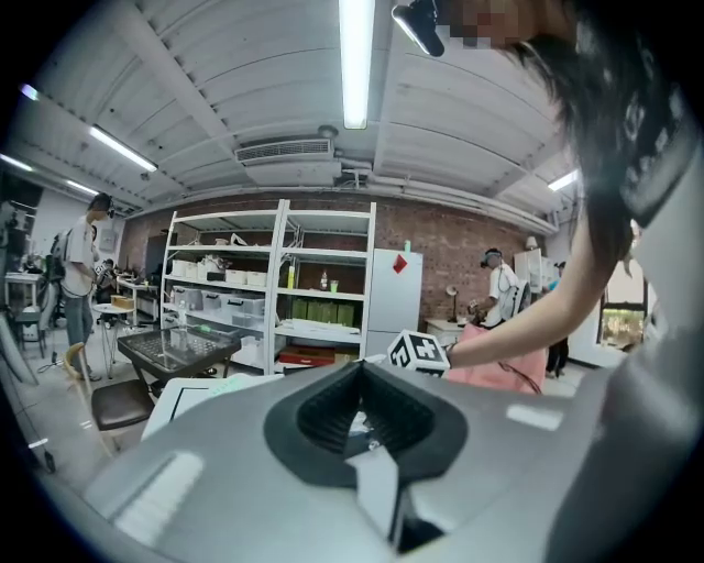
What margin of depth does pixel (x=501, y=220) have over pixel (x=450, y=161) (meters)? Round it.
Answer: ~0.6 metres.
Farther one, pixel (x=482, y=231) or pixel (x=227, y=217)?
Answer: Pixel (x=482, y=231).
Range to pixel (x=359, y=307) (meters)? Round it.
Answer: ~2.0 metres.
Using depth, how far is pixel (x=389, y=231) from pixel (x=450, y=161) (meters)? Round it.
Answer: ~1.3 metres.
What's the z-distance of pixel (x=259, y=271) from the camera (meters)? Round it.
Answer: ~2.3 metres.
